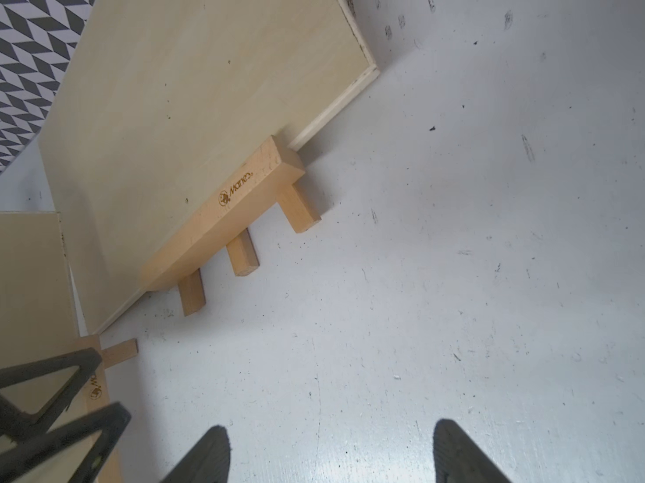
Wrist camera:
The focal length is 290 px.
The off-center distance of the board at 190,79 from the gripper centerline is 108 mm left.
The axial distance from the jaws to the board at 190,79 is 245 mm.
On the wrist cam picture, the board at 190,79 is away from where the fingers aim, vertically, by 114 mm up.
